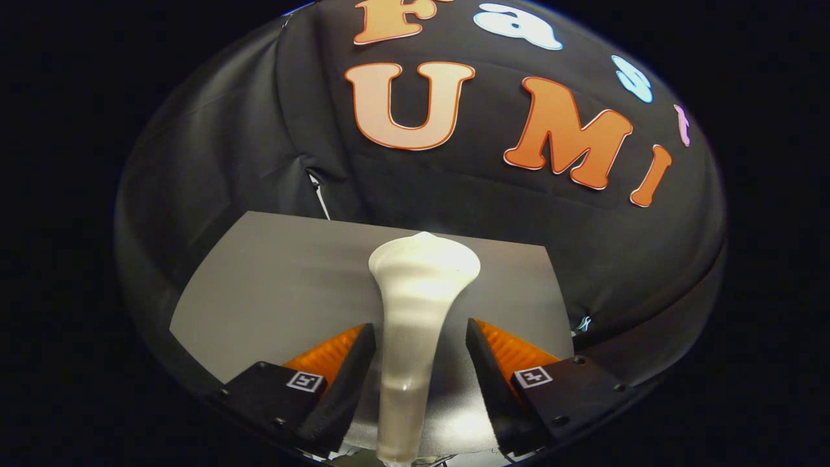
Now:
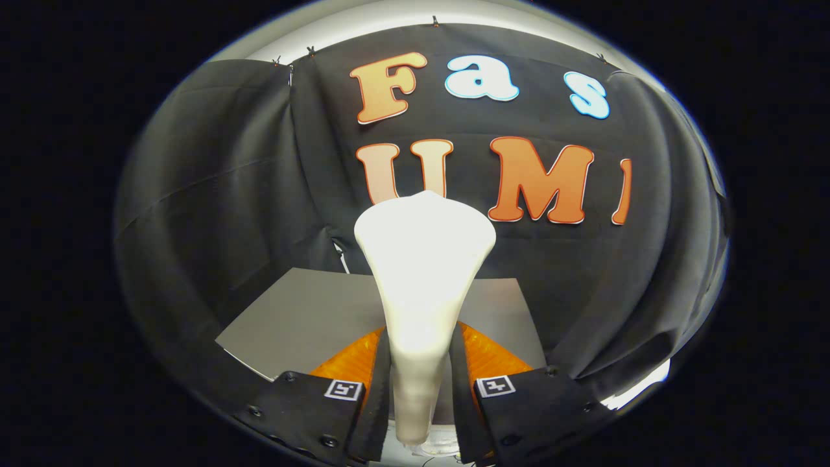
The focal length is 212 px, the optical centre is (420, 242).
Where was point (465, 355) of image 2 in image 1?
on the gripper
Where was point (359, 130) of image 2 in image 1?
[353, 51]
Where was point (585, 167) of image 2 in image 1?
[621, 136]
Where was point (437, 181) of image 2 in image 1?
[446, 108]
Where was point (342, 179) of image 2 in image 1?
[325, 103]
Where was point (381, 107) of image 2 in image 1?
[387, 29]
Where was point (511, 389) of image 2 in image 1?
on the gripper
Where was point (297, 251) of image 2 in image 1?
[265, 187]
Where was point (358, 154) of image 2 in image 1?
[347, 74]
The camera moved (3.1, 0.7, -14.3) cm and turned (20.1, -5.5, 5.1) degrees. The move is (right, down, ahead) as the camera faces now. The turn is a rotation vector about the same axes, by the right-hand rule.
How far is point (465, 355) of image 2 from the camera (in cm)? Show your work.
Same point in image 1: it moves with the camera, so can't triangulate
Estimated depth ≈ 9.4 cm
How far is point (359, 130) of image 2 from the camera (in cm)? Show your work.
Same point in image 1: (353, 51)
Lens distortion: too large to triangulate
Estimated depth ≈ 70.6 cm
